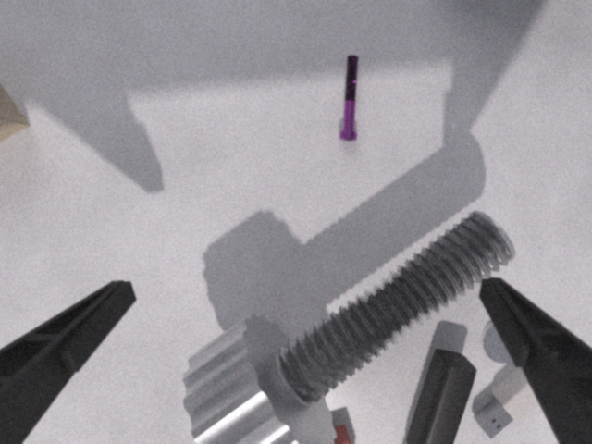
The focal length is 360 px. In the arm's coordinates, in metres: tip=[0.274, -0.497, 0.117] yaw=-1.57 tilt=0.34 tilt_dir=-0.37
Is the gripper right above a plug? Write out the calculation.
Plug: pixel (442, 399)
Where the gripper would land: (305, 256)
Error right in the image ≈ 0.048 m
Error up in the image ≈ -0.051 m
Image right, in the arm's axes = (cos(yaw), sin(yaw)) = (cos(-1.57), sin(-1.57)) = (0.001, -1.000)
Image up, in the arm's axes = (-sin(yaw), cos(yaw)) = (1.000, 0.001)
Move = error right × image right + error up × image up = 0.048 × (0.001, -1.000) + (-0.051) × (1.000, 0.001) = (-0.051, -0.048) m
New position = tip + move = (0.274, -0.497) + (-0.051, -0.048) = (0.223, -0.545) m
Length of the move = √((-0.051)² + (-0.048)²) = 0.070 m
Lined up (within 0.02 m)? 0.070 ≥ 0.02, so no
